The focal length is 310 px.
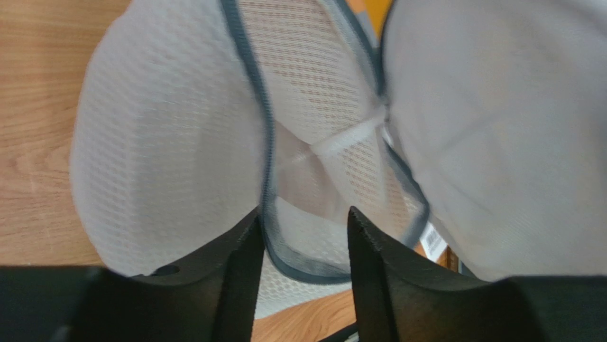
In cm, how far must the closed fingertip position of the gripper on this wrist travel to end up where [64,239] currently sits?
12.6

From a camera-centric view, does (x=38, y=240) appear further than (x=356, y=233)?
Yes

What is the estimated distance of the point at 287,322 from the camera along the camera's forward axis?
0.777 ft

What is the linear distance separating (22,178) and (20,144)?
0.016 m

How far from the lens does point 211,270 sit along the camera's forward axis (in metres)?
0.076

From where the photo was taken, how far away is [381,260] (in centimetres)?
8.5

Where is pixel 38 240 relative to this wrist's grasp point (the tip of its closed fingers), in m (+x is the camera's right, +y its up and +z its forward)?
(-0.133, -0.014, 0.002)

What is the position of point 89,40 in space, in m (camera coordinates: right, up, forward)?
(-0.112, 0.068, 0.156)

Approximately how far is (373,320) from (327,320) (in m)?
0.185

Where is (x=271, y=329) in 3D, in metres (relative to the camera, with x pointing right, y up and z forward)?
(-0.027, -0.116, 0.229)

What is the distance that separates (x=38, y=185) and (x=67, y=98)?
4.5 centimetres

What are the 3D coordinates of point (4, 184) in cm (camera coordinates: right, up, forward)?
(-14.2, -0.5, 14.3)

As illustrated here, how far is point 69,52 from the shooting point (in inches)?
5.99

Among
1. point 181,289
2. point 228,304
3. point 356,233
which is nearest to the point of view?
point 181,289

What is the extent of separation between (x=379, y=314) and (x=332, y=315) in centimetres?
19.5

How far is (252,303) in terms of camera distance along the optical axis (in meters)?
0.114

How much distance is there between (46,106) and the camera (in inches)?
5.86

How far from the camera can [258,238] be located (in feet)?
0.412

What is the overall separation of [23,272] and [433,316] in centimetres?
5.6

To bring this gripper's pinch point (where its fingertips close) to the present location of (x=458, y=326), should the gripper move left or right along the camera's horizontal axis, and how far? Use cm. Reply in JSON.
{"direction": "right", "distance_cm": 2.4}

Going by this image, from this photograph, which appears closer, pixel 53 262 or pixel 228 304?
pixel 228 304

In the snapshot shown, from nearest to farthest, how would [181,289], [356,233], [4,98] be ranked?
[181,289] < [356,233] < [4,98]

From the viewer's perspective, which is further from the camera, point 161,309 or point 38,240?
point 38,240

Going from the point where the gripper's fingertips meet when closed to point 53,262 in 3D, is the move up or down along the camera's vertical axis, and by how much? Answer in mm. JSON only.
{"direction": "down", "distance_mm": 26}

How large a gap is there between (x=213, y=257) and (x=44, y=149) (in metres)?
0.126

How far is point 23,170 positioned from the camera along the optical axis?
14.6cm

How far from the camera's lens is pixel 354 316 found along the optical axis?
27.5 centimetres
